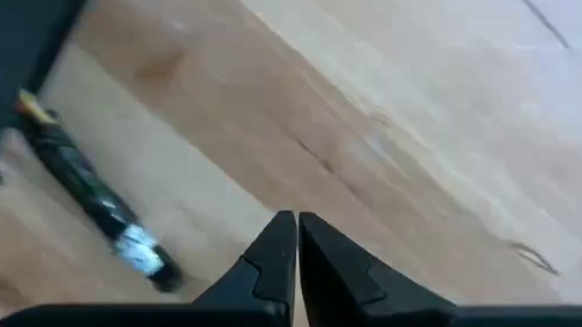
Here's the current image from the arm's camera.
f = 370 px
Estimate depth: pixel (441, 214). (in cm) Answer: 12.9 centimeters.
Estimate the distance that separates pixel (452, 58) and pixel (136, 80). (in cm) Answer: 10.0 centimeters.
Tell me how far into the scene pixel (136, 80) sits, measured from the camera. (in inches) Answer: 4.4 inches.
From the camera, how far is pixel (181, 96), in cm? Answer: 11.4 centimeters.
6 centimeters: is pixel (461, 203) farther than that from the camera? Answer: Yes.
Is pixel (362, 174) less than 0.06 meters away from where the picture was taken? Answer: No.
